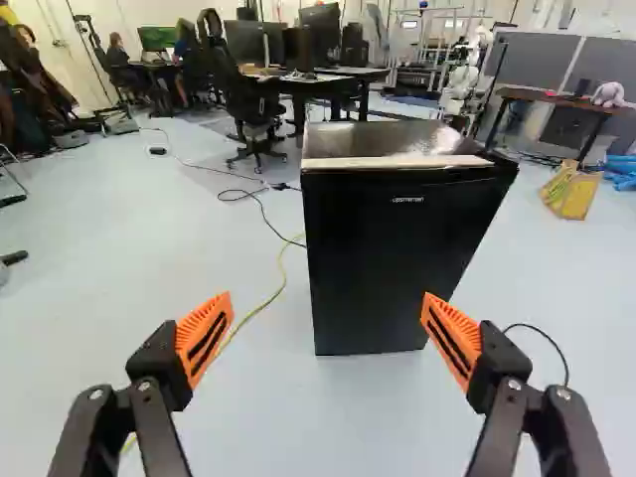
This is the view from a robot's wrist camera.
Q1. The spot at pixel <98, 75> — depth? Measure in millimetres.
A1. It's 4399 mm away.

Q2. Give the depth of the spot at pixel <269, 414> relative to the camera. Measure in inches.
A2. I'd estimate 32.2 in.

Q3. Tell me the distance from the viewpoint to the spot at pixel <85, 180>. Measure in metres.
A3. Its depth is about 2.373 m.

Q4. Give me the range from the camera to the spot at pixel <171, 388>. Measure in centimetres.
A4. Estimated at 11.2 cm.

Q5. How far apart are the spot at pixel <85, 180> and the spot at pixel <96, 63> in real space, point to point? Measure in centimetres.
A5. They're about 388.7 cm apart.

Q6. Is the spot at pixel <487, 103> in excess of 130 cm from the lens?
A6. yes

